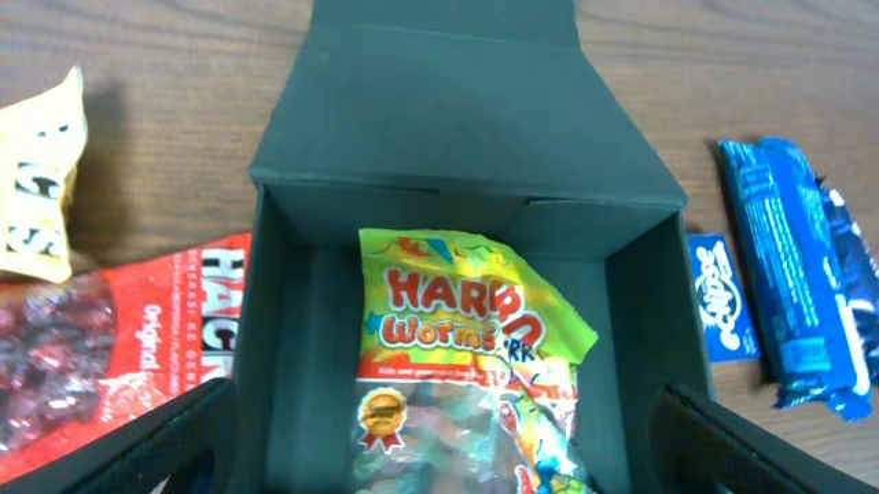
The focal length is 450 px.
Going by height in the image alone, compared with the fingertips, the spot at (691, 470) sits lower.
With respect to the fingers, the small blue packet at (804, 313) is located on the right.
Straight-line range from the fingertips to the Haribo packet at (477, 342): 133 mm.
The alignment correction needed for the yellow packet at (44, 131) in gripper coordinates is 207 mm to the left and 26 mm up.
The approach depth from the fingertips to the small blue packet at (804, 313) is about 141 mm.
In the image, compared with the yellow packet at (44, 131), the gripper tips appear lower.
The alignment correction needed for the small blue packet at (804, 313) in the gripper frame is 208 mm to the right and 74 mm down.
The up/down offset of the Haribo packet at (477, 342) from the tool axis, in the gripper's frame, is 71 mm down.
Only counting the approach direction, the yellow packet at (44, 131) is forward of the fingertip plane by 161 mm.
